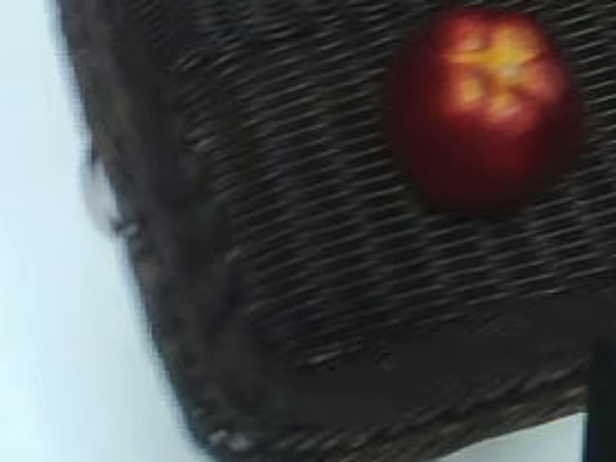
(1) Depth estimate for the basket seen at (206,360), please.
Solution: Seen from the camera, the basket seen at (206,360) lies at a depth of 32.7 cm.
(2) Give the depth of the apple seen at (483,106) relative to the camera.
Solution: From where the picture was taken, the apple seen at (483,106) is about 40.0 cm away.
(3) Say the depth of the spot at pixel (150,389).
Solution: From where the picture was taken, the spot at pixel (150,389) is about 43.8 cm away.
(4) What's the distance from my viewpoint to the spot at pixel (463,70)?
Solution: The depth of the spot at pixel (463,70) is 40.2 cm.
(5) Next, the distance between the apple seen at (483,106) and the spot at pixel (70,402).
Solution: A straight line from the apple seen at (483,106) to the spot at pixel (70,402) would be 19.5 cm long.
(6) The spot at pixel (280,233) is how far from the camera?
Solution: Relative to the camera, the spot at pixel (280,233) sits at a depth of 43.1 cm.
(7) Depth of the spot at pixel (70,402) from the viewer?
Solution: From where the picture was taken, the spot at pixel (70,402) is about 43.3 cm away.
(8) How much is the distance from the spot at pixel (280,233) to the spot at pixel (565,90)?
Solution: In the real scene, the spot at pixel (280,233) and the spot at pixel (565,90) are separated by 12.1 cm, point to point.
